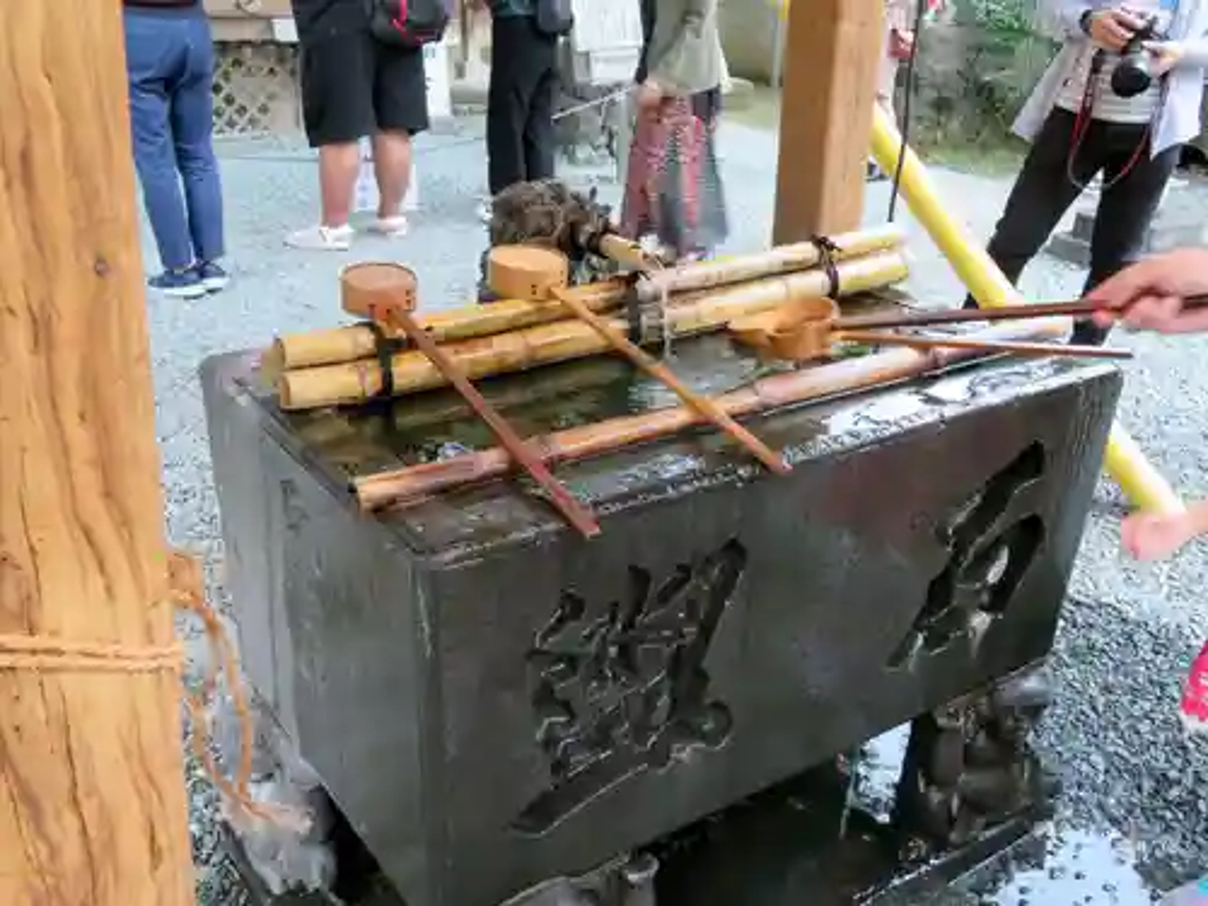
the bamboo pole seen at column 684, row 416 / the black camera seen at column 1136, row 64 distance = 159 cm
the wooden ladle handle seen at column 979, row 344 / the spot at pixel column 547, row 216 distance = 62 cm
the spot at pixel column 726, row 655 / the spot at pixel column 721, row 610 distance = 6 cm
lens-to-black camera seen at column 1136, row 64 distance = 339 cm
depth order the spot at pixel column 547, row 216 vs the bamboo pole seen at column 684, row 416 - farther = The spot at pixel column 547, row 216
